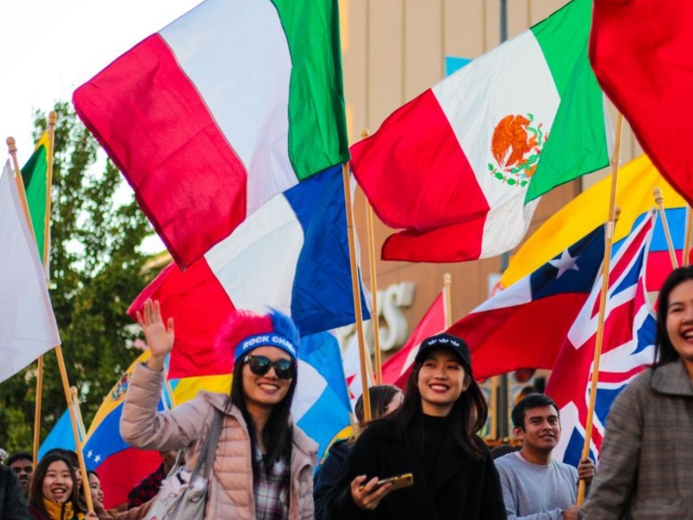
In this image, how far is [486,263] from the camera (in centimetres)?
2379

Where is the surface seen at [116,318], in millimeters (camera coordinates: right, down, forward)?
(-3537, 898, 20900)

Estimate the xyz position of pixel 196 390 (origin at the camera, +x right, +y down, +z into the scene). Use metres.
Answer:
(-1.22, 1.06, 11.01)

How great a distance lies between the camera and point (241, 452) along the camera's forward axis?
18.1ft

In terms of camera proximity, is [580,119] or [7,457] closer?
[580,119]

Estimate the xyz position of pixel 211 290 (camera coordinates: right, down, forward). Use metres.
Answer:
(-0.98, 0.22, 9.90)

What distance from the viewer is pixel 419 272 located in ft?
86.6

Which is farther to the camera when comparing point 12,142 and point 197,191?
point 12,142

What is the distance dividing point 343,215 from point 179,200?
2094 millimetres

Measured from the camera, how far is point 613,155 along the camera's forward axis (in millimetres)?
8190

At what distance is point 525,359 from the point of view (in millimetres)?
9357

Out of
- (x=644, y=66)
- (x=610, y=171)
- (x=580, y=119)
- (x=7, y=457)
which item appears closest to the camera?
(x=644, y=66)

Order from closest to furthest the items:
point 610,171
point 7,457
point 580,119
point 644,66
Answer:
point 644,66 → point 580,119 → point 7,457 → point 610,171

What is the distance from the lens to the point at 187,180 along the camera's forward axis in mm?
7414

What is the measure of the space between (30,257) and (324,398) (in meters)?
2.59

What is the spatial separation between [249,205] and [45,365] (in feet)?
46.9

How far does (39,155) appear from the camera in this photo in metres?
10.9

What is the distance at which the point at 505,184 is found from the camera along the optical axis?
832cm

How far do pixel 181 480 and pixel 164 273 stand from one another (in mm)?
4714

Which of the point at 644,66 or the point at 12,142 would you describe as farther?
the point at 12,142

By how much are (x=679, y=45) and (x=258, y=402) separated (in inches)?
105

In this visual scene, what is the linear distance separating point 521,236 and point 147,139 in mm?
2497

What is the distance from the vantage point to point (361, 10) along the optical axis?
2919 centimetres
